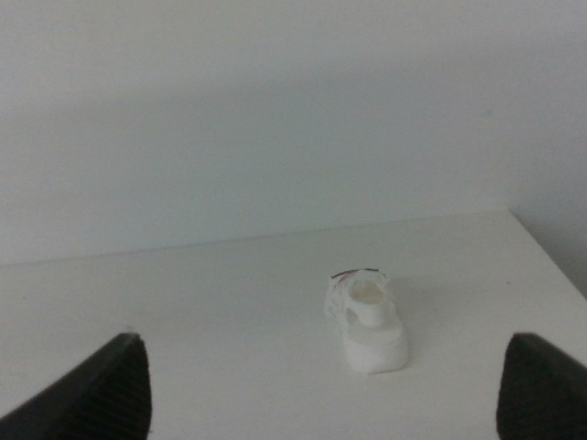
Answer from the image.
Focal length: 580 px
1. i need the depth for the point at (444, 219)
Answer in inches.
approx. 25.8 inches
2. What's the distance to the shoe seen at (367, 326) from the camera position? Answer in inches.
approx. 16.4 inches
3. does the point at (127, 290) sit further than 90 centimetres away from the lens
no
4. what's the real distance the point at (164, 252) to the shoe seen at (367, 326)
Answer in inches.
approx. 12.4 inches
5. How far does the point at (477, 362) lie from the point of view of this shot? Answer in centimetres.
approx. 41.6 centimetres
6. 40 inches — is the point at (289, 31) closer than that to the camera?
yes
